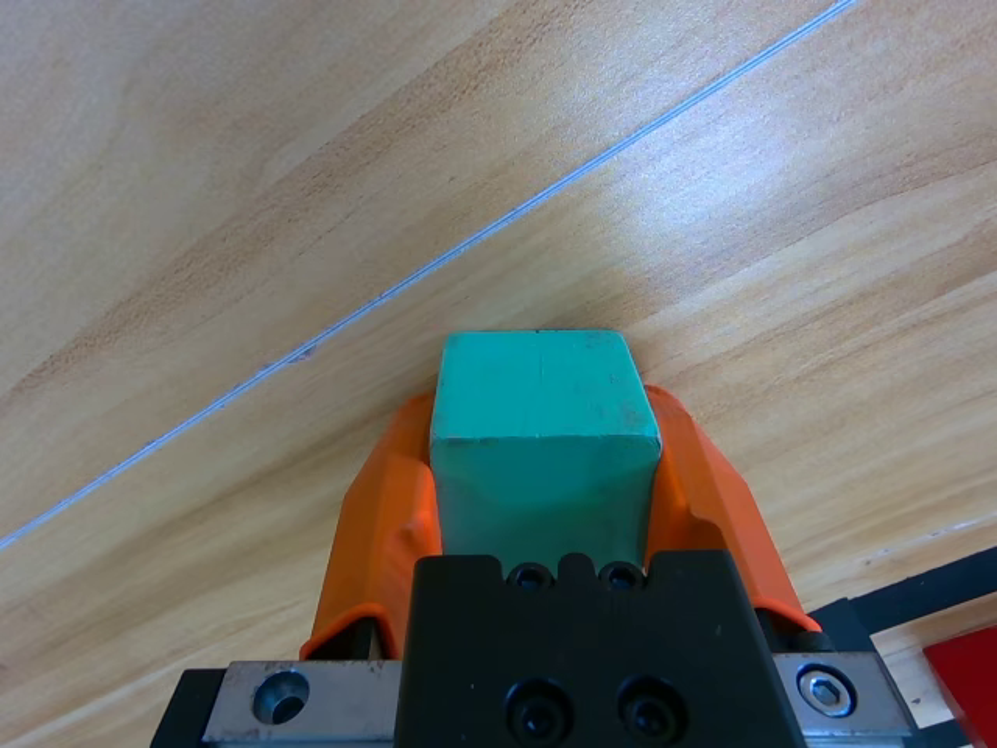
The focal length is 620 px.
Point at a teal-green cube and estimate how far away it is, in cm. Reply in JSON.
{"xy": [538, 423], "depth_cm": 10.8}
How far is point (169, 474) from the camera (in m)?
0.163
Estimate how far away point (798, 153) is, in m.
0.119
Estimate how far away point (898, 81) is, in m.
0.112
